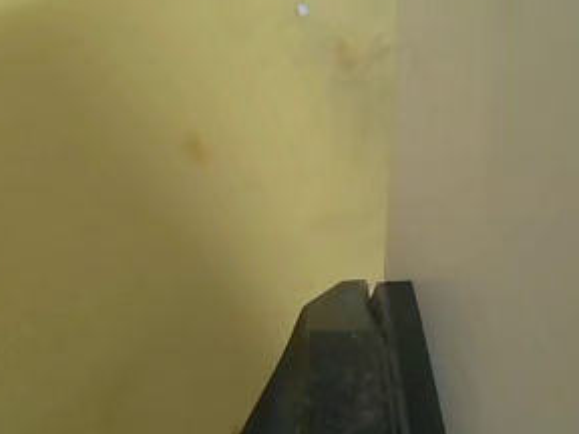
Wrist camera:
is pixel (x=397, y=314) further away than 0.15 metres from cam No
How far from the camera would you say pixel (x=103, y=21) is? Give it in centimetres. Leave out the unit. 13.7
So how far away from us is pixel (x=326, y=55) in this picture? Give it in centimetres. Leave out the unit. 18.4
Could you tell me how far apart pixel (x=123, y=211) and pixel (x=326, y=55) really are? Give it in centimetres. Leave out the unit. 7.8
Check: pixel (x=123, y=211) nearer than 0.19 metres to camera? Yes
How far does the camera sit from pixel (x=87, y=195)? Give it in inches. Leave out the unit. 4.7
